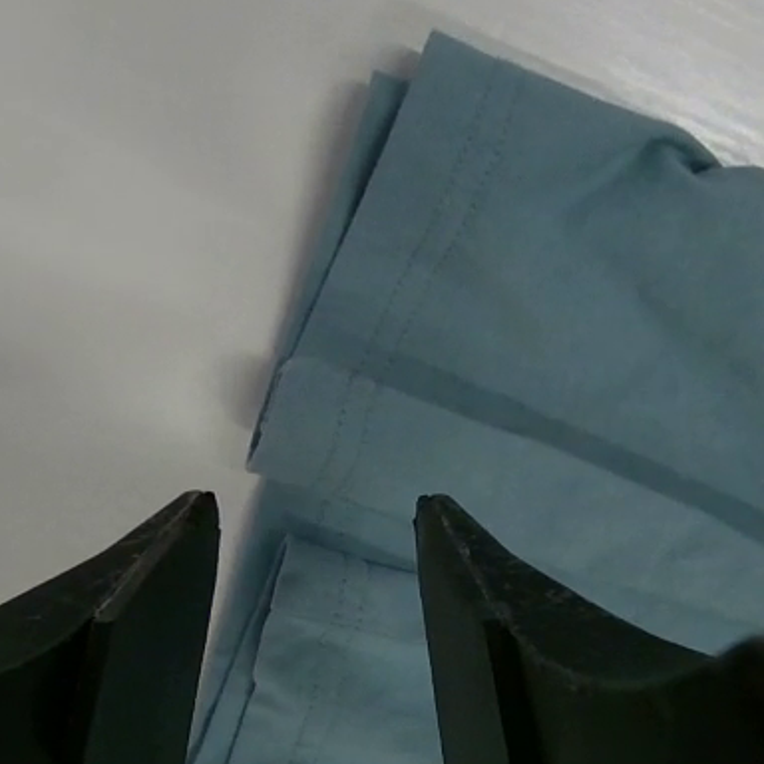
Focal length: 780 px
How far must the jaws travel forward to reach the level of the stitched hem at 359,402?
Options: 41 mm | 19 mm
41 mm
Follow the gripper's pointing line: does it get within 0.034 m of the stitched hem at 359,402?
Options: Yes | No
Yes
